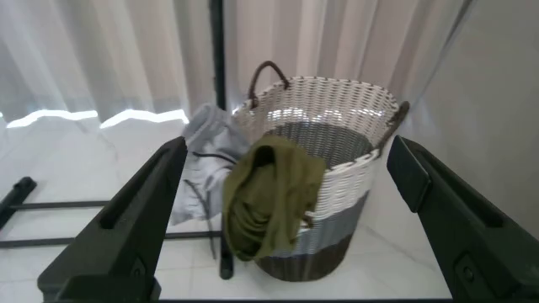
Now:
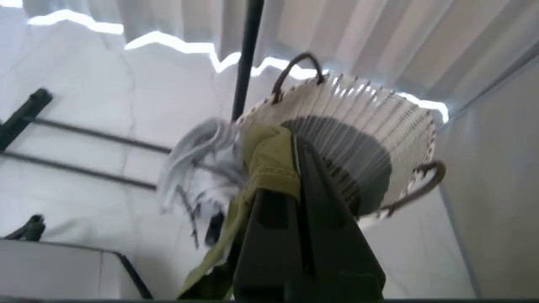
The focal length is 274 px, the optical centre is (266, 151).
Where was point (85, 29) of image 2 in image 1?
[61, 121]
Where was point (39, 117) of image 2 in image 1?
[25, 203]
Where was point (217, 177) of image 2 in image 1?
[220, 160]
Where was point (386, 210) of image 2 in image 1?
[376, 150]
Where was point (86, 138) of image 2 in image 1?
[77, 211]
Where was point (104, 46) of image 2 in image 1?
[82, 131]
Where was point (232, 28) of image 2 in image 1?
[198, 86]
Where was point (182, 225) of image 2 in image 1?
[193, 266]
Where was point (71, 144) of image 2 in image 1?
[62, 220]
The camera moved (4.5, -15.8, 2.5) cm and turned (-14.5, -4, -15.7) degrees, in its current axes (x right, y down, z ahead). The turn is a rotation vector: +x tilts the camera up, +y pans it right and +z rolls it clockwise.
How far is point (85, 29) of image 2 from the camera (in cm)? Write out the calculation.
In image 1: (61, 121)
Lens distortion: small
Corrected for the turn = (61, 121) rotated by (14.5, 4, 15.7) degrees = (99, -4)
Parallax in y = -4 − 29 = -33 px
Pixels from centre = -4 − 151 = -155 px
Depth = (focal length × move down − pixels from centre × move ahead) / parallax = (274 × (-15.8) − (-155) × 2.5) / (-33) = (-4329.2 − (-387.5)) / (-33) = -3941.7 / (-33) = 119.4 cm
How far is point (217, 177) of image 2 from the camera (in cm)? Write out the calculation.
In image 1: (220, 160)
Lens distortion: small
Corrected for the turn = (220, 160) rotated by (14.5, 4, 15.7) degrees = (247, 80)
Parallax in y = 80 − 177 = -97 px
Pixels from centre = 80 − 151 = -71 px
Depth = (focal length × move down − pixels from centre × move ahead) / parallax = (274 × (-15.8) − (-71) × 2.5) / (-97) = (-4329.2 − (-177.5)) / (-97) = -4151.7 / (-97) = 42.8 cm
